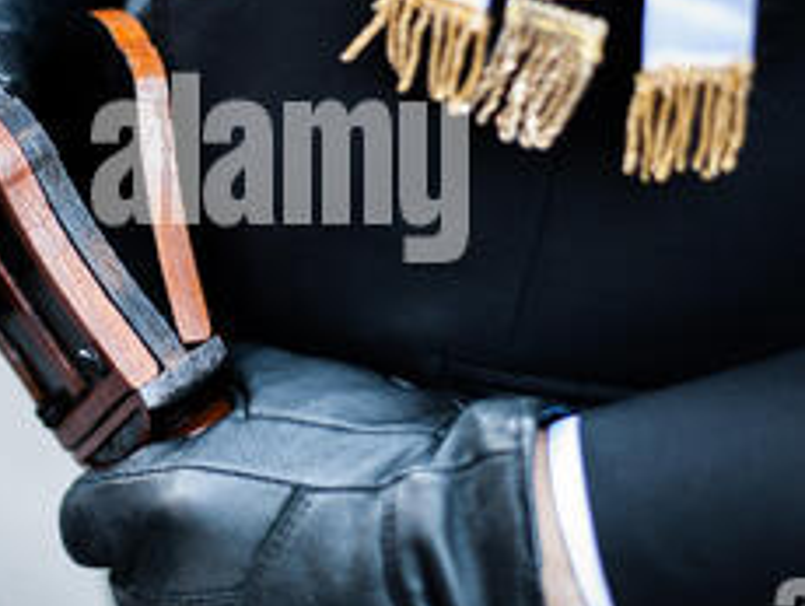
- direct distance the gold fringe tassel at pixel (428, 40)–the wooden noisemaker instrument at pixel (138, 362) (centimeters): 12.4
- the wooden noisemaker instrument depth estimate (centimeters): 69.5
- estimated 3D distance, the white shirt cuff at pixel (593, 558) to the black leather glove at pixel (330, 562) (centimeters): 7.1
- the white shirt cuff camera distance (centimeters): 65.6
